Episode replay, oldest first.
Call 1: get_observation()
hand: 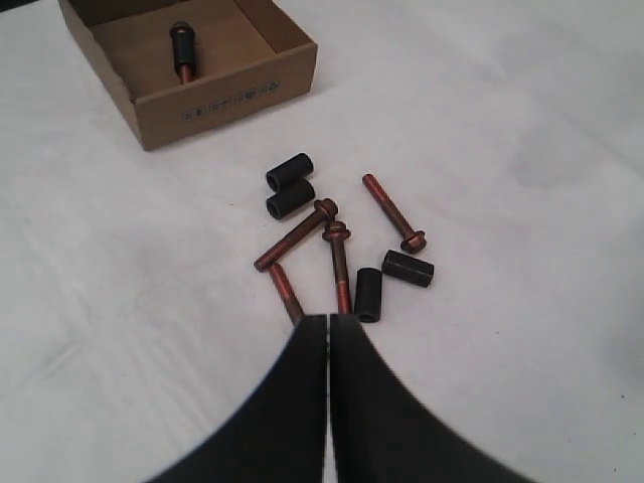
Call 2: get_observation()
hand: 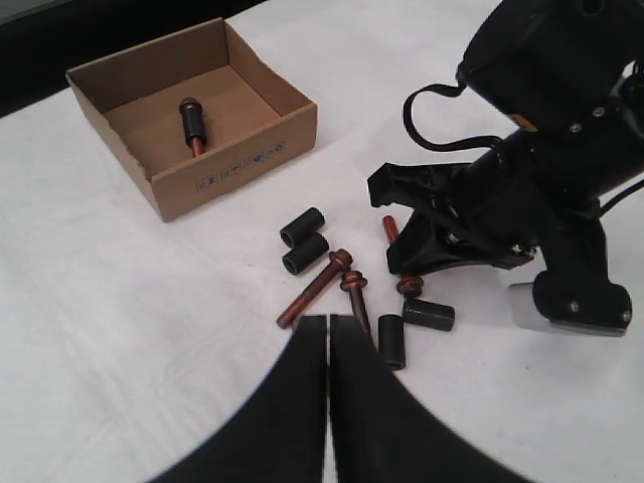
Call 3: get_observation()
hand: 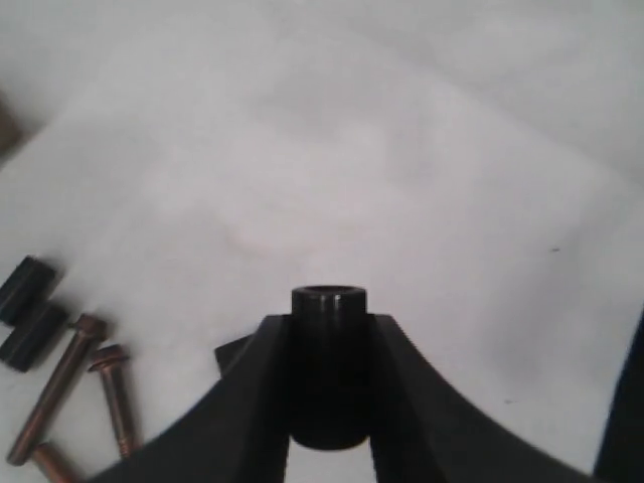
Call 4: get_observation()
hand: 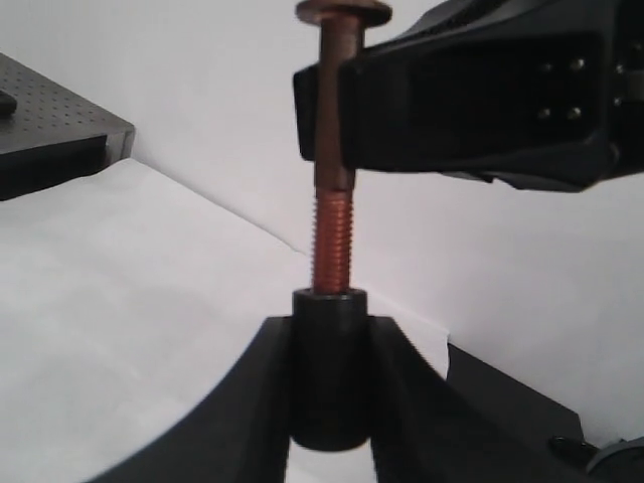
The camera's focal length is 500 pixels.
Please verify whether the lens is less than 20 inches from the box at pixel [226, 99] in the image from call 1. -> Yes.
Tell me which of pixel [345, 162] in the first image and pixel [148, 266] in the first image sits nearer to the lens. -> Pixel [148, 266] in the first image.
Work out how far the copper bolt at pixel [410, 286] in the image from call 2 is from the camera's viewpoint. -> ~14.0 inches.
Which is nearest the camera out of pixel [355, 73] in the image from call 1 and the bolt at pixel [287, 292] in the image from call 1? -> The bolt at pixel [287, 292] in the image from call 1.
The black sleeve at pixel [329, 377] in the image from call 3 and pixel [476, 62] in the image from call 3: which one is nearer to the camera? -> The black sleeve at pixel [329, 377] in the image from call 3.
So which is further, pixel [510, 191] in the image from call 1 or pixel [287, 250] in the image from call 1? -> Pixel [510, 191] in the image from call 1.
